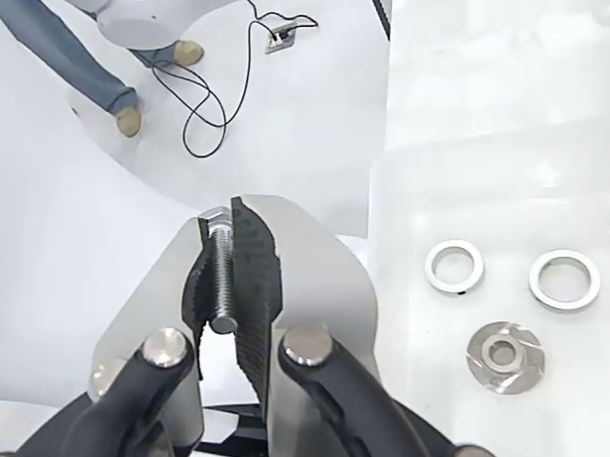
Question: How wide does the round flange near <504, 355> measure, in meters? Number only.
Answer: 0.057

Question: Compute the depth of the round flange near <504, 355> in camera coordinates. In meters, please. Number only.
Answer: 0.364

